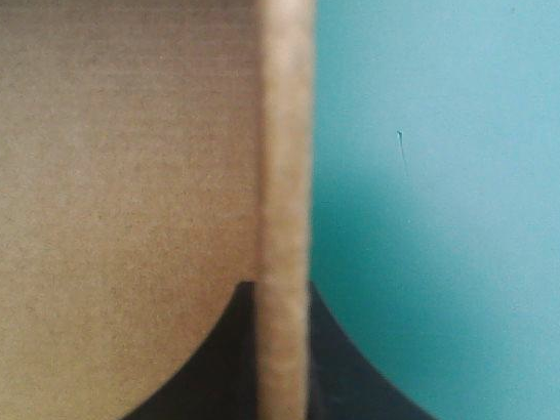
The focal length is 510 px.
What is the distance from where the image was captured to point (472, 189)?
0.863 feet

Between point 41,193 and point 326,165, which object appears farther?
point 326,165

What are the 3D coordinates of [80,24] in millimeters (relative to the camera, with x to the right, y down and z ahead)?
(-56, -52, 140)

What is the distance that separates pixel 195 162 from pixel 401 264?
0.15 metres

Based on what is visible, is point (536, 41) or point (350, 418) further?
point (536, 41)

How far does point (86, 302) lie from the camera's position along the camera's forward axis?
159mm

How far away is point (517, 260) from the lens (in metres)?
0.25

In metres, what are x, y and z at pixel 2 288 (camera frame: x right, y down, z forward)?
(-0.086, 0.024, 0.159)

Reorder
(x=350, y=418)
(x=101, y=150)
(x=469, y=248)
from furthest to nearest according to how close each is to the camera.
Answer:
(x=469, y=248) > (x=101, y=150) > (x=350, y=418)

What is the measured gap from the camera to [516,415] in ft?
0.81

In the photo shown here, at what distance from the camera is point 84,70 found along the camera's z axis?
14.3 cm

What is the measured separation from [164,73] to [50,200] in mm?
52

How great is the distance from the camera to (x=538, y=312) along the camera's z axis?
0.25 m

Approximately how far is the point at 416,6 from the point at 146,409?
0.27m

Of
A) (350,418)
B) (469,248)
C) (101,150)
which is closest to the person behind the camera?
(350,418)

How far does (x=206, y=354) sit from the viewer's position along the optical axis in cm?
8.7

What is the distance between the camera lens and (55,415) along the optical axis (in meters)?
0.17

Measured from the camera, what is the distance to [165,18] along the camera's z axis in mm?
140

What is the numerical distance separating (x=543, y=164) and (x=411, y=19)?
10.5 centimetres

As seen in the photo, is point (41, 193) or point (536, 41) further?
point (536, 41)

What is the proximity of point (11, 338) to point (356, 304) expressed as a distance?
0.544ft

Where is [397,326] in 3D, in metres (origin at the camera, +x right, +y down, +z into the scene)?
(0.060, 0.059, 0.265)

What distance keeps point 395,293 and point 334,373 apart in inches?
7.60
